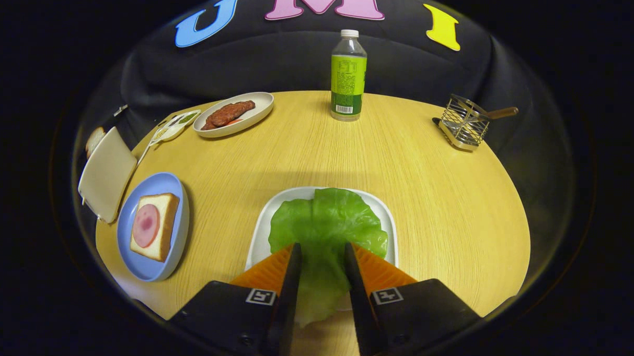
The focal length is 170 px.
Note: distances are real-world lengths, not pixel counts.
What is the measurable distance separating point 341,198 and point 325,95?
39.5cm

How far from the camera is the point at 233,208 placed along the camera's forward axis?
0.669ft

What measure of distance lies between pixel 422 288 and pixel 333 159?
0.724 ft

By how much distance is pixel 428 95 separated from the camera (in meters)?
0.455

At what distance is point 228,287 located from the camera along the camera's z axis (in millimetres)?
63

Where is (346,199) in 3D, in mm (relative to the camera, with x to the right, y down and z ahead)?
(29, 24, 164)

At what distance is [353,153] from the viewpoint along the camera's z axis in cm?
25.8

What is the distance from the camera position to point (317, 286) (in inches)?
4.41

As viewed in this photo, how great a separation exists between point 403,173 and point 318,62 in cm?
46.3

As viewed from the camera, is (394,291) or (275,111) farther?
(275,111)

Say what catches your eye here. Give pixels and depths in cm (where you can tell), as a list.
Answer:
- clear plastic bottle (348, 75)
- rough brown patty (229, 114): 34.0 cm
- cream boxy toaster (107, 173)
- square bread slice (164, 232)
- white rounded-square tray (258, 238): 16.6 cm
- wire rack (463, 124)

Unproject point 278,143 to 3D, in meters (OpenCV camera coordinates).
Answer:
(-0.068, -0.069, 0.289)

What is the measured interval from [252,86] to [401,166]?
563 mm

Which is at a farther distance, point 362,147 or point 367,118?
point 367,118

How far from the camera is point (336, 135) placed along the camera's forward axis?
0.295 meters

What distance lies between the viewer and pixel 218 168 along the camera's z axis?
0.841ft

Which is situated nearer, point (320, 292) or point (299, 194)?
point (320, 292)

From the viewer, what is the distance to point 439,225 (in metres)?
0.162
